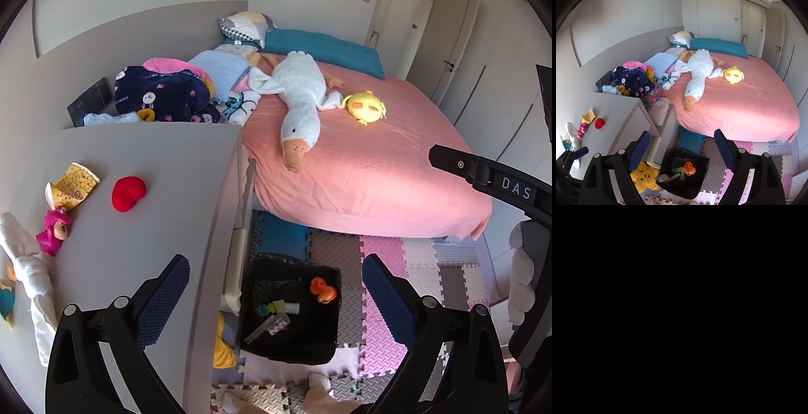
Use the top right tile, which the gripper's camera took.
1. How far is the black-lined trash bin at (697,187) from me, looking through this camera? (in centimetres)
51.4 cm
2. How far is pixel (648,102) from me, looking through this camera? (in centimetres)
63.6 cm
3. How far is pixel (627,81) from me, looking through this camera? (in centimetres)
53.3 cm
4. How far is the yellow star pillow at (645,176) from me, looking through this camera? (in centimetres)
64.8 cm
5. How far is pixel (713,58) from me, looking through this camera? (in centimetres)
110.8 cm
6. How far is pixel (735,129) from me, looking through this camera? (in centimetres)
72.8 cm
